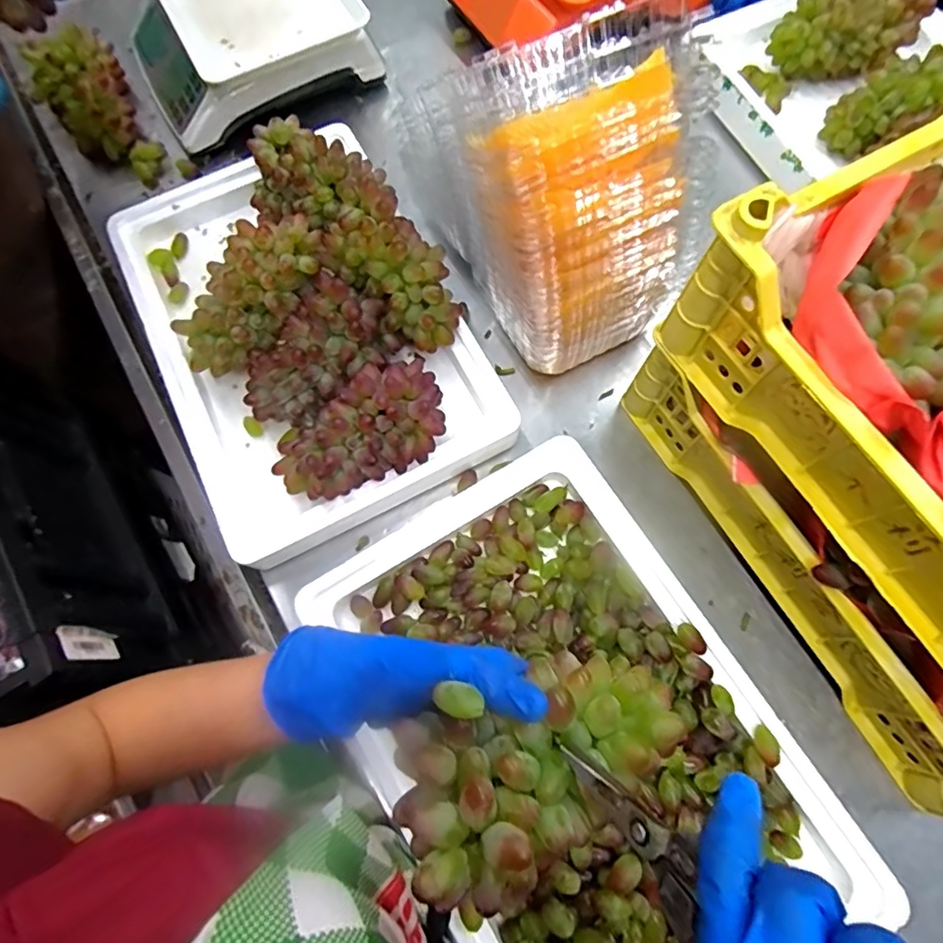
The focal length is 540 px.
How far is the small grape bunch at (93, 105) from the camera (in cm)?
67.3
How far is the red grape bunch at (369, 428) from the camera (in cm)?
49.2
